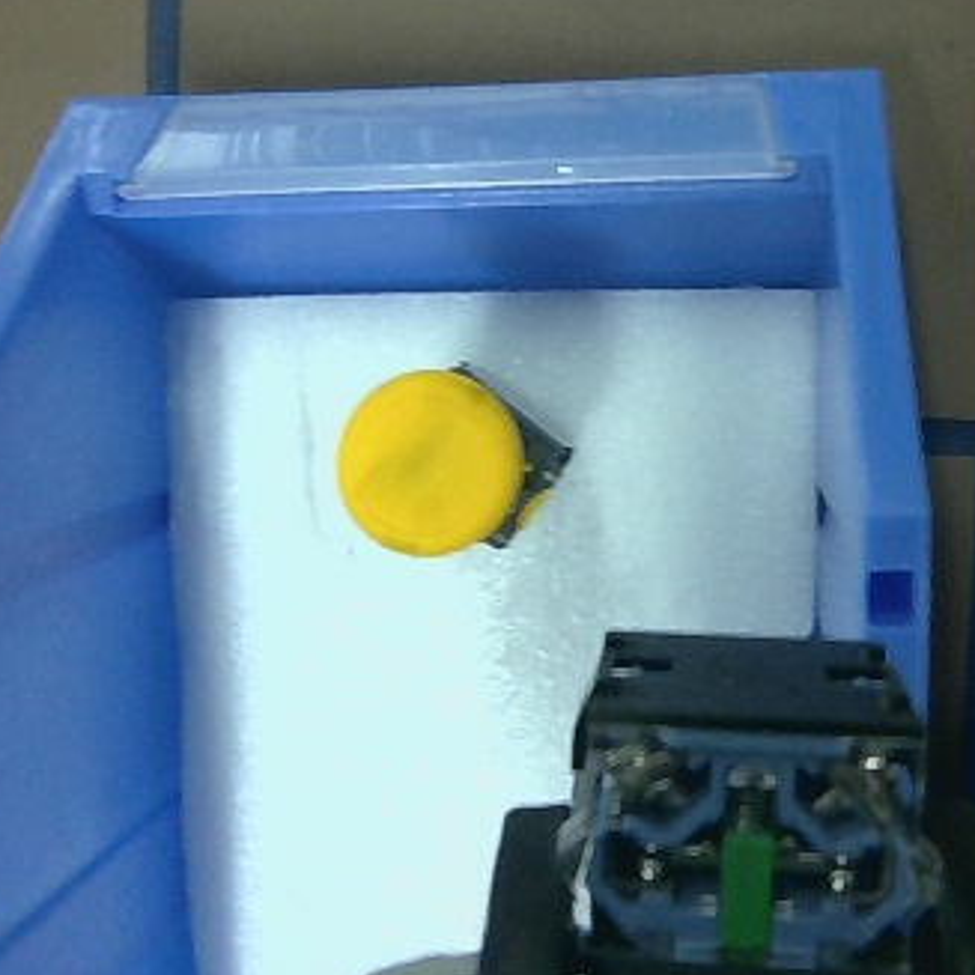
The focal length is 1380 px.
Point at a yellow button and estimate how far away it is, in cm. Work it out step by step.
Pixel: (430, 463)
Opposite edges: (338, 463), (523, 463)
Apparent size = 523 − 338 = 185 px
True size ≈ 3.8 cm
Depth = focal length × true size ÷ apparent size = 1380 × 3.8 ÷ 185 = 28.3 cm
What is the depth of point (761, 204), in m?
0.318
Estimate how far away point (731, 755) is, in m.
0.140
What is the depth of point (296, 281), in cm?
35.9
